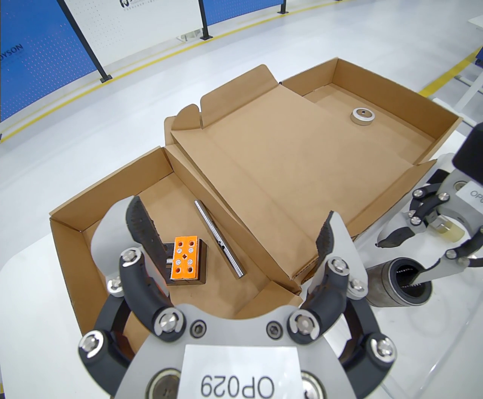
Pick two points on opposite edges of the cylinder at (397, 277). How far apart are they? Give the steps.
True span ~ 5.1 cm
Edges: (397, 258), (399, 306)
Span in pixels = sqrt((399 - 397)**2 + (306 - 258)**2) = 48 px
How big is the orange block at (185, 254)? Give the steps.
True span ~ 5.5 cm
Edges: (184, 279), (186, 236)
Span in pixels = sqrt((186 - 184)**2 + (279 - 236)**2) = 43 px
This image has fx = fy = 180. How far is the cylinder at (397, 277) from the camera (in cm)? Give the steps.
Depth = focal length * true span / span in pixels = 180 * 5.1 / 48 = 19.1 cm
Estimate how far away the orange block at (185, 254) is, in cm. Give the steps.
Depth = focal length * true span / span in pixels = 180 * 5.5 / 43 = 23.0 cm
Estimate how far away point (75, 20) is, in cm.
166.0
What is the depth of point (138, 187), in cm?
34.3
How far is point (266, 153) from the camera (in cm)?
30.9
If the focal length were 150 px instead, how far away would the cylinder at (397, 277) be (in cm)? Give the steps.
Depth = focal length * true span / span in pixels = 150 * 5.1 / 48 = 15.9 cm
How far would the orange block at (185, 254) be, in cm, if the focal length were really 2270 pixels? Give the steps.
Depth = focal length * true span / span in pixels = 2270 * 5.5 / 43 = 290.3 cm
